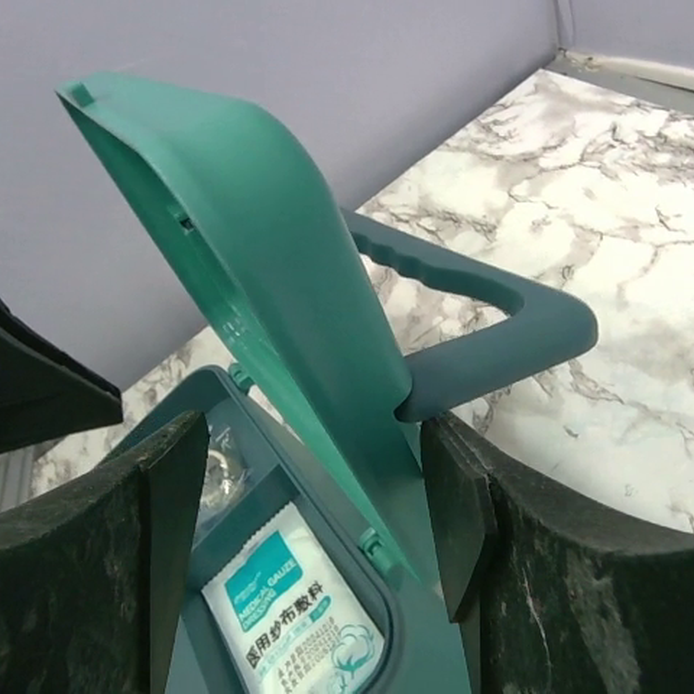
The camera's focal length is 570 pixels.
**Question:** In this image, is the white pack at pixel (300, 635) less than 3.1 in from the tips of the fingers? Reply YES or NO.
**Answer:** NO

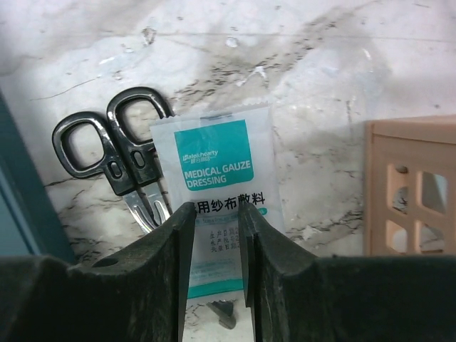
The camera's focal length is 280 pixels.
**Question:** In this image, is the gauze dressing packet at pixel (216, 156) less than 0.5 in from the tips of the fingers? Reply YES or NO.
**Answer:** NO

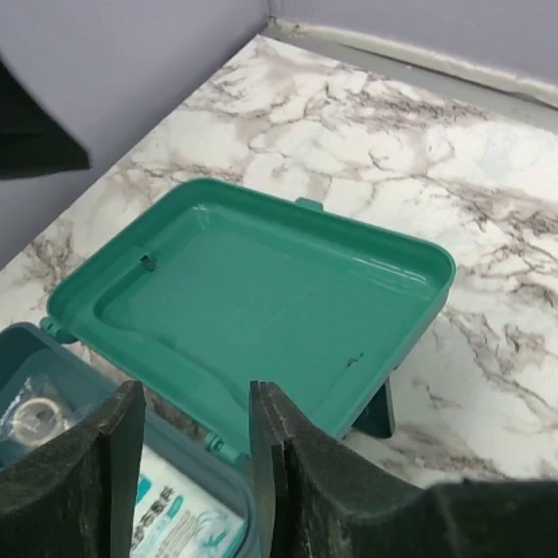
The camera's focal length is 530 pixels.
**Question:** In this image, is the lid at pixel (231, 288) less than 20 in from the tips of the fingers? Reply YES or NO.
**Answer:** YES

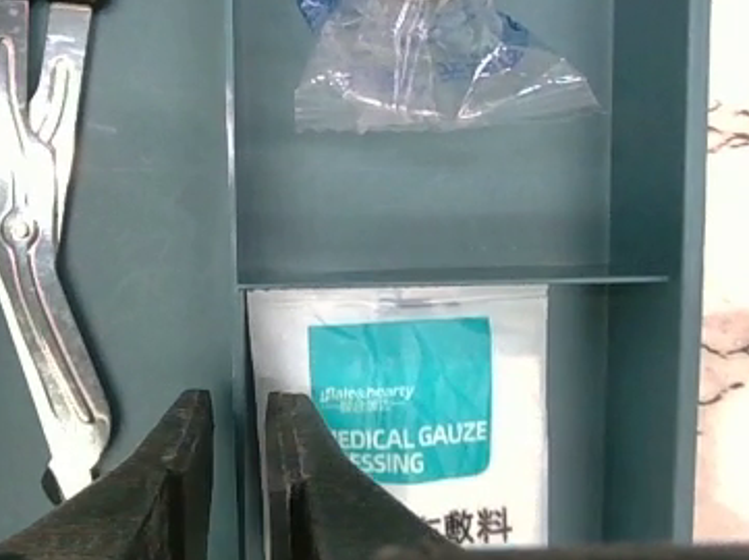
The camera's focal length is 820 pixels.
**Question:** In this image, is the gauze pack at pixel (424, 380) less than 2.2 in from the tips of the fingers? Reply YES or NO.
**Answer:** YES

